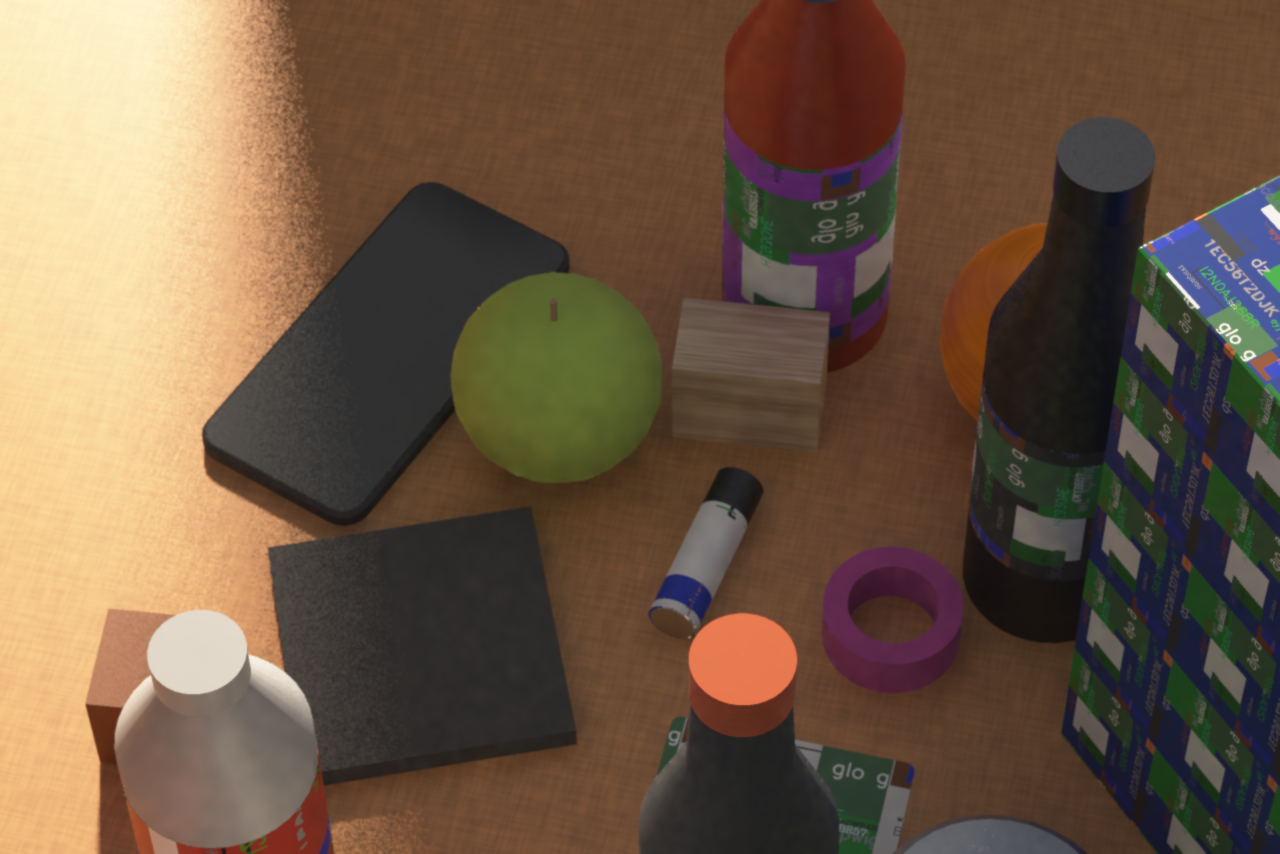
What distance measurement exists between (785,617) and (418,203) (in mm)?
229

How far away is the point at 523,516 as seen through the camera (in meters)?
1.313

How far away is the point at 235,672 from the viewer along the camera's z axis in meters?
1.098

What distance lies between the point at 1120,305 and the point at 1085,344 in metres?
0.017

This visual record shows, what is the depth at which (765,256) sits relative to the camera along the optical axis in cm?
131.1

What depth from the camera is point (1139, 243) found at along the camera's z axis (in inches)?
45.05

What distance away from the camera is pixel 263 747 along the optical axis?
3.680 ft

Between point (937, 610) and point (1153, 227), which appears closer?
point (937, 610)

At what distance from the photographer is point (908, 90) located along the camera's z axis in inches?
56.77

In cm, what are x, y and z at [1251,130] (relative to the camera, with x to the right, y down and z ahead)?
(23.8, -11.6, 142.8)

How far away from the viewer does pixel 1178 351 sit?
3.467 ft

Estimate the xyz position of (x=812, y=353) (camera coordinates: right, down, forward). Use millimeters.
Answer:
(62, -26, 1314)

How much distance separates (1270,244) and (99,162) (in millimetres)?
544

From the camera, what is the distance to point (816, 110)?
124.5 cm

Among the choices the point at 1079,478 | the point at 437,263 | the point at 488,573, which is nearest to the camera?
the point at 1079,478

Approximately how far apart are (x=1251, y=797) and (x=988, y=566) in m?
0.156

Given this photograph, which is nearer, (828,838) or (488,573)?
(828,838)

